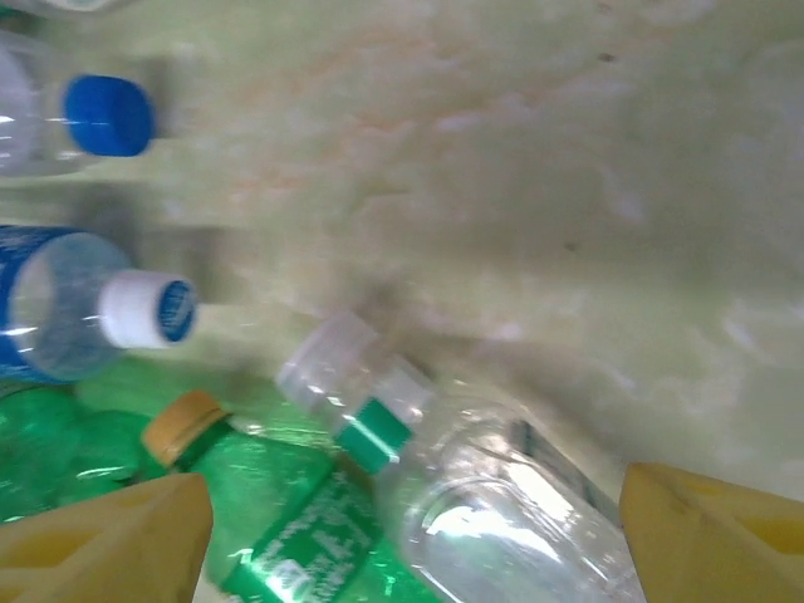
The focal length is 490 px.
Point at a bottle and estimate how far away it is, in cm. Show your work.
Location: (77, 307)
Edges: (98, 236), (98, 371)
Apparent span = 371 − 236 = 135 px
Physical span ≈ 5.6 cm
Distance = focal length × physical span / apparent span = 490 × 5.6 / 135 = 20.3 cm
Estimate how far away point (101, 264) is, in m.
0.201
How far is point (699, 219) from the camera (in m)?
0.182
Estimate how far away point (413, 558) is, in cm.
16.5
